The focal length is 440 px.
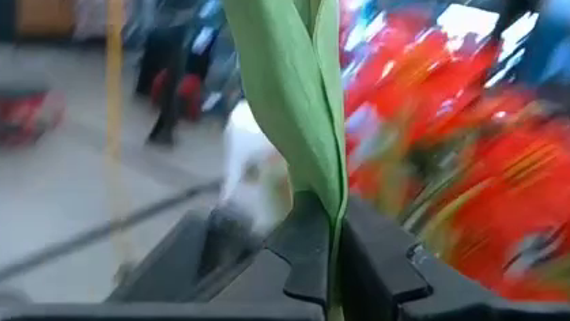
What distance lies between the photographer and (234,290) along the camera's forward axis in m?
0.063

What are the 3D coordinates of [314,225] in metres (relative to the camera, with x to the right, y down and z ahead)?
(0.006, 0.012, 0.085)

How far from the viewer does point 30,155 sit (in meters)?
2.600

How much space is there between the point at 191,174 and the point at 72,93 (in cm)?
164.2

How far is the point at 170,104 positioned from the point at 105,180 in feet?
4.048

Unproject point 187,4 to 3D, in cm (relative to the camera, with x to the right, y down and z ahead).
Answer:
(-83.6, -132.9, 370.8)

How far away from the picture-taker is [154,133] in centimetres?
351.0

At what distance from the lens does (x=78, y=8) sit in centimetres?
366.9

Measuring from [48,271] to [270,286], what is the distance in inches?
75.72

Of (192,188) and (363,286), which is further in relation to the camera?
(192,188)

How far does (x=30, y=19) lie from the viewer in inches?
137.21

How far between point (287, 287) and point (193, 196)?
264.7 centimetres

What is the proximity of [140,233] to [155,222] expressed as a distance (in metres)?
0.141

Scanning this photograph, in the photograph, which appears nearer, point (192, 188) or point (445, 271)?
point (445, 271)

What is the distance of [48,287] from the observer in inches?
64.10

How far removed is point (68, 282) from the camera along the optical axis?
5.501 feet

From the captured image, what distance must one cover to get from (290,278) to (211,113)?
12.760ft

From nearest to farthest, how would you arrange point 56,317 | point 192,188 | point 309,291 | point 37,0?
point 56,317 → point 309,291 → point 192,188 → point 37,0

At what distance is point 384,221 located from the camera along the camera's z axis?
8.7cm

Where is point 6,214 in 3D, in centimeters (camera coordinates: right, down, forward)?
(-125.4, 24.1, 198.3)

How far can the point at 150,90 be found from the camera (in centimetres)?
384.8

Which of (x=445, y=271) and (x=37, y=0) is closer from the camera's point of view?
(x=445, y=271)

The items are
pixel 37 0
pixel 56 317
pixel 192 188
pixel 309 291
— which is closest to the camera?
pixel 56 317
